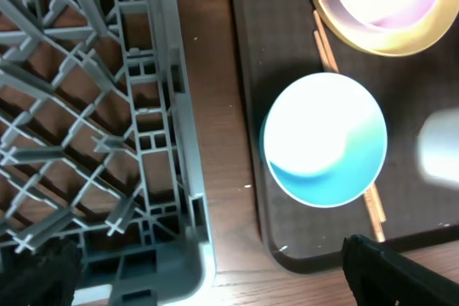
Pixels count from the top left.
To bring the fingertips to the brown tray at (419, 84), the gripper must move 0.243 metres to the right, 0.006 metres up and 0.247 metres forward.
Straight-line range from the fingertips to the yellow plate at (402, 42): 0.332 metres.
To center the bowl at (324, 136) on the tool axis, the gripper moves 0.122 metres to the right and 0.039 metres down.
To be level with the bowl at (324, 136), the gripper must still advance 0.198 metres.
